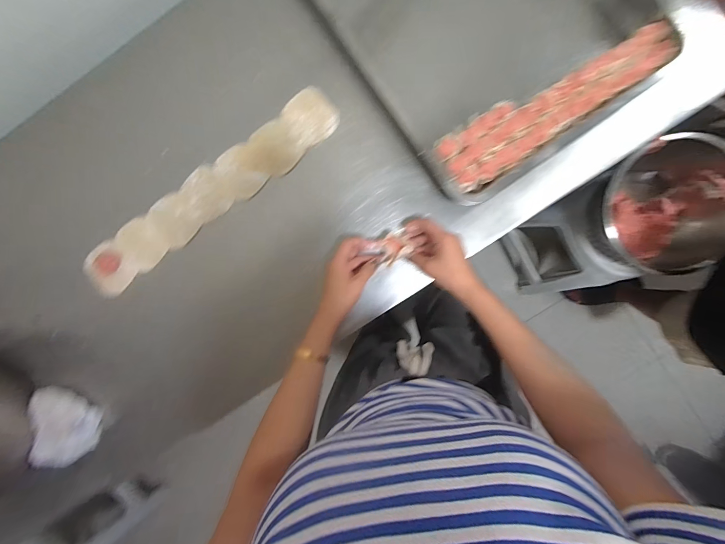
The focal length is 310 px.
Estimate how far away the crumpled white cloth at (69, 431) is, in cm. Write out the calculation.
Endpoints: (55, 386), (55, 468)
Actual span ≈ 13.9 cm
Span in the image = 468 − 386 = 82 px
Depth = focal length × actual span ÷ span in the image = 310 × 13.9 ÷ 82 = 52.5 cm
